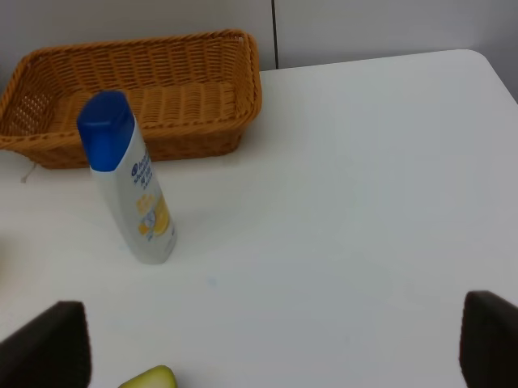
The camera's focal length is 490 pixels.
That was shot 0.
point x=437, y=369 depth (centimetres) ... 38.5
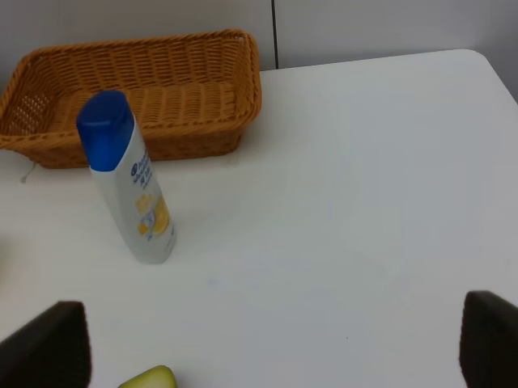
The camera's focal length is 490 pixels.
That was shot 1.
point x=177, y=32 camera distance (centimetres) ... 68.5
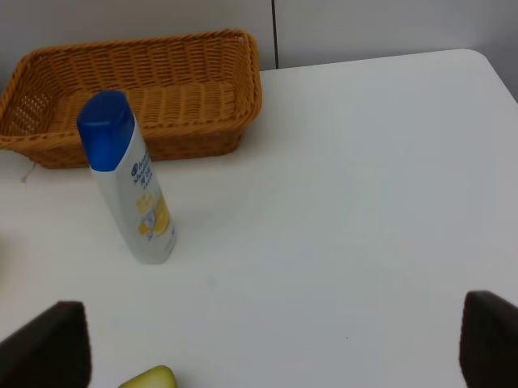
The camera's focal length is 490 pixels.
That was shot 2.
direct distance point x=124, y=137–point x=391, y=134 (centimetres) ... 33.4
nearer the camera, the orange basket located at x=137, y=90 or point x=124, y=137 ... point x=124, y=137
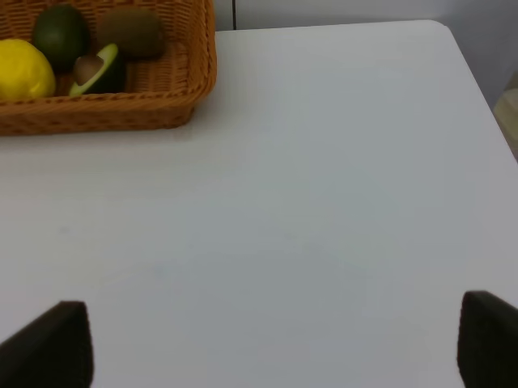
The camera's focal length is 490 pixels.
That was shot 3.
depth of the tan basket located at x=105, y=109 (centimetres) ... 47.6
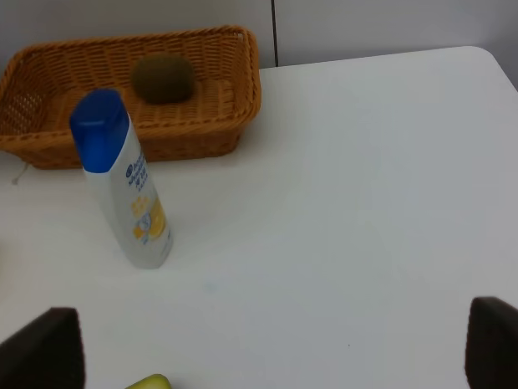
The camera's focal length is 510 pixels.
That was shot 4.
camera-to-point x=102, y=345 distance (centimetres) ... 42.6
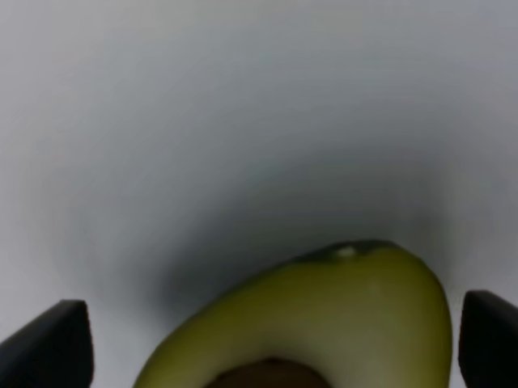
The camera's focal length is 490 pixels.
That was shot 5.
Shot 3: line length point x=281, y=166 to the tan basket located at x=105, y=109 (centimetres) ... 18.2
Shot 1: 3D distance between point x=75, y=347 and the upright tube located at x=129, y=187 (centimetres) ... 29.6
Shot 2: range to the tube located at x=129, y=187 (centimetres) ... 39.2
